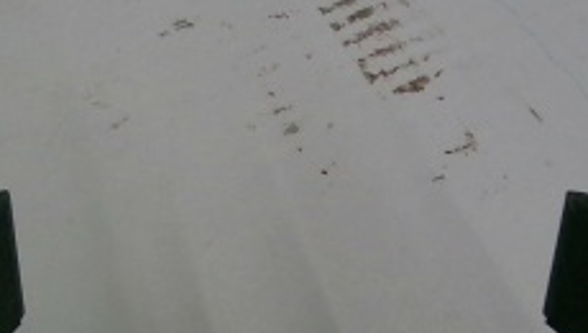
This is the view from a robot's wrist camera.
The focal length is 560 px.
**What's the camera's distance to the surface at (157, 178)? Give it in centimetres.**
20.2

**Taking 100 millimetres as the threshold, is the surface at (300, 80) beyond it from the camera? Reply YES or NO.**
YES.

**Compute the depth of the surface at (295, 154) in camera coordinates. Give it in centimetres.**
21.1

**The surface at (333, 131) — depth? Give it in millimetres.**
218

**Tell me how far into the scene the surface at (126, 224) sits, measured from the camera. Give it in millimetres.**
191

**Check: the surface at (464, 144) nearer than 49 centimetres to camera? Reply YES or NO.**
YES.

